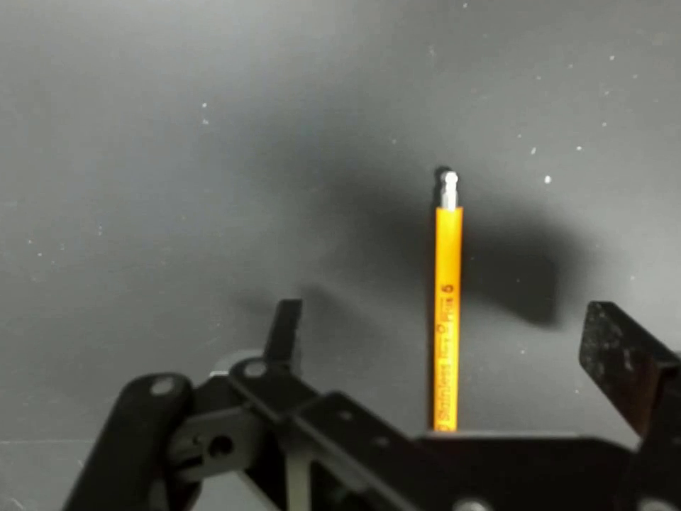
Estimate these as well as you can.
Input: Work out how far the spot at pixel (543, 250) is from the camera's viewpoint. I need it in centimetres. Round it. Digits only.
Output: 17
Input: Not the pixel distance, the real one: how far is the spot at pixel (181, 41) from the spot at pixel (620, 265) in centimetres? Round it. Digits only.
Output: 16
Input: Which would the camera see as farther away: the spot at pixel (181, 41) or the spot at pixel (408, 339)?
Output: spot at pixel (408, 339)
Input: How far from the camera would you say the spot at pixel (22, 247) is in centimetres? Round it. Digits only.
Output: 18
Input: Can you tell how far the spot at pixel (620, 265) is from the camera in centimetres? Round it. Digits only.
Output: 17
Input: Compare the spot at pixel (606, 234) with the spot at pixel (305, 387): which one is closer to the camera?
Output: spot at pixel (305, 387)
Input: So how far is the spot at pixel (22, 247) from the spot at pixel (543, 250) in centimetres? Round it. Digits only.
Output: 18
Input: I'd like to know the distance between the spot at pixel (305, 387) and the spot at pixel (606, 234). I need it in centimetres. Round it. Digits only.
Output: 12
